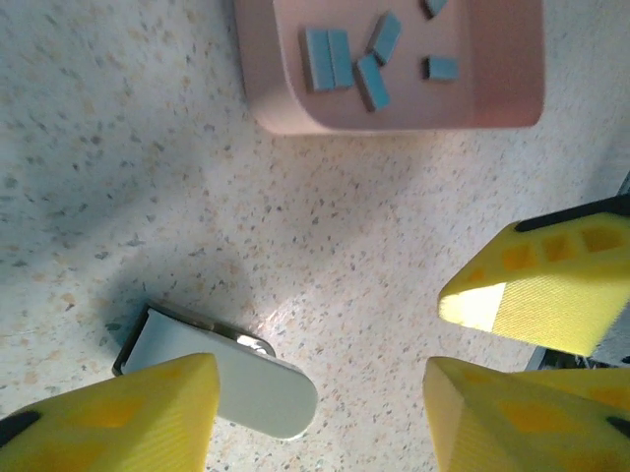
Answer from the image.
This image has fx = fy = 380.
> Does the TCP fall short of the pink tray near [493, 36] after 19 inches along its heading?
No.
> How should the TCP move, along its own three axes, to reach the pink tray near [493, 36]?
Right 108 millimetres; up 76 millimetres; forward 205 millimetres.
